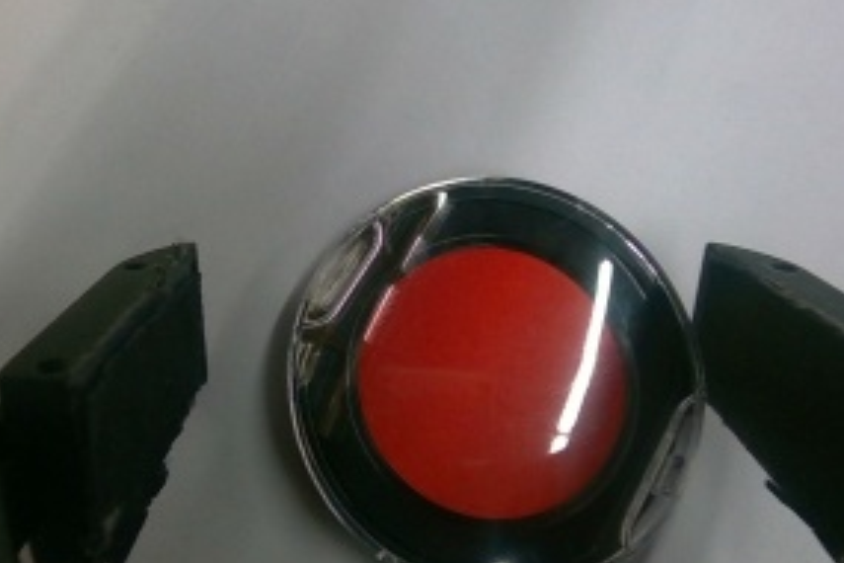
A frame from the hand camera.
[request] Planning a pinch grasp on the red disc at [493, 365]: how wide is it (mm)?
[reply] 41 mm
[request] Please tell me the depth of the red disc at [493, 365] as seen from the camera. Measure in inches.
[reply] 3.9 in
